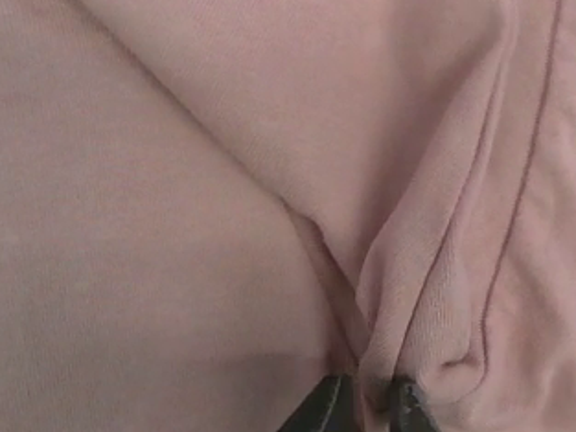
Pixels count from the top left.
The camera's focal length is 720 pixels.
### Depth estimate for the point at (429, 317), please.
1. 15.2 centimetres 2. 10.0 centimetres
1. 15.2 centimetres

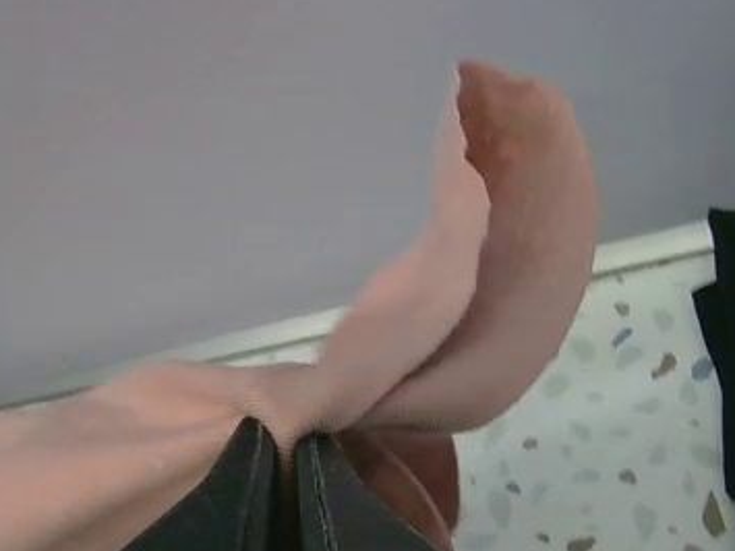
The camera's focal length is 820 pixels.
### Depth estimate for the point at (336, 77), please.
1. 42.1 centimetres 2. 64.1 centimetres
1. 42.1 centimetres

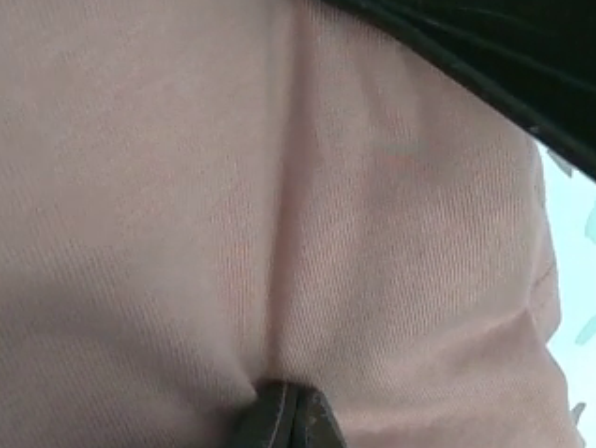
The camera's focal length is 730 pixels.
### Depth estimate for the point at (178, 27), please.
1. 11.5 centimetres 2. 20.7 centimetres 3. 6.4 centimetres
1. 11.5 centimetres

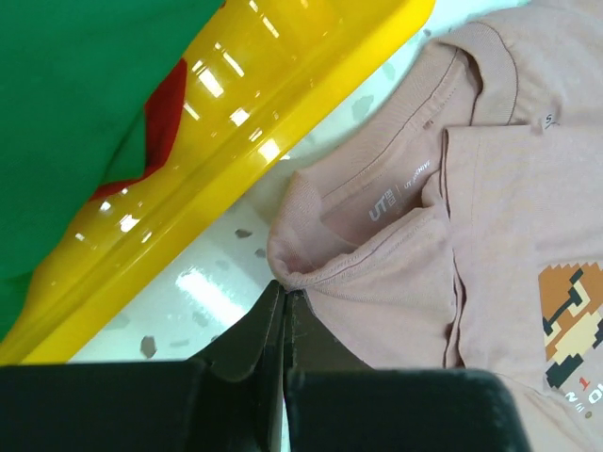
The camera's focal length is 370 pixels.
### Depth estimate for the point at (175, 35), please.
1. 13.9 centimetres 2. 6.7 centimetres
1. 13.9 centimetres

